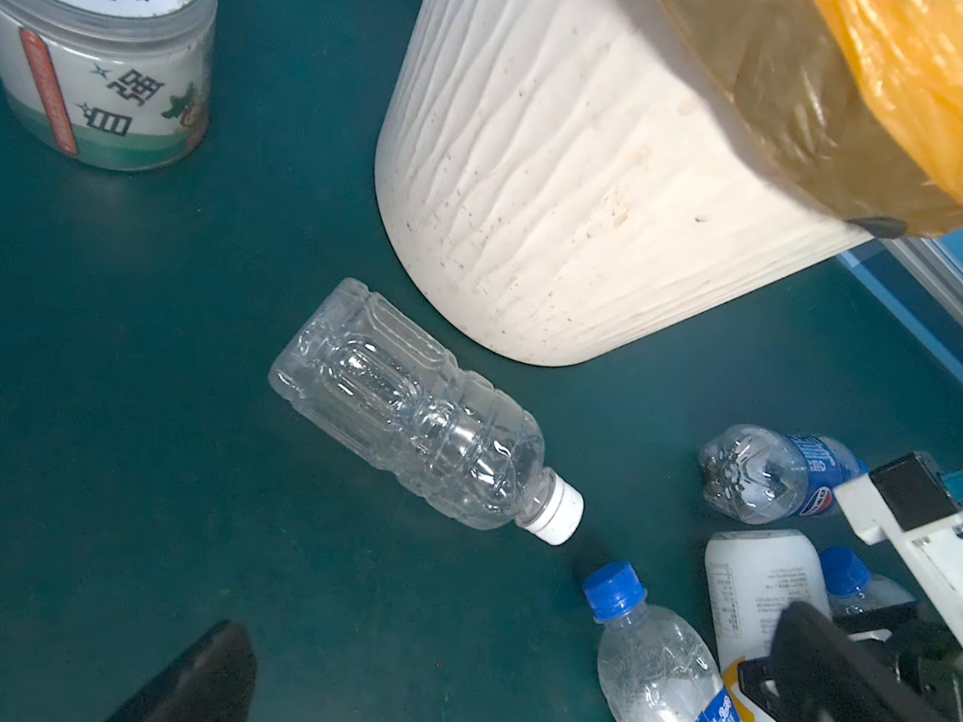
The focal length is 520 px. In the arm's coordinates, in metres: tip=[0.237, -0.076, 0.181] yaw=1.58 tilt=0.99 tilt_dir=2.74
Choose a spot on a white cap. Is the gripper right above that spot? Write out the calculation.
White cap: pixel (558, 518)
Where the gripper would land: (305, 591)
Gap right in the image ≈ 0.106 m
Gap up in the image ≈ 0.029 m
Image right, in the arm's axes = (cos(yaw), sin(yaw)) = (cos(1.58), sin(1.58)) = (-0.009, 1.000)
Image up, in the arm's axes = (-sin(yaw), cos(yaw)) = (-1.000, -0.009)
Move = gap right × image right + gap up × image up = 0.106 × (-0.009, 1.000) + 0.029 × (-1.000, -0.009) = (-0.030, 0.106) m
New position = tip + move = (0.237, -0.076) + (-0.030, 0.106) = (0.207, 0.030) m
Distance to move = √((-0.030)² + 0.106²) = 0.110 m
Lined up (within 0.02 m)? 0.110 ≥ 0.02, so no
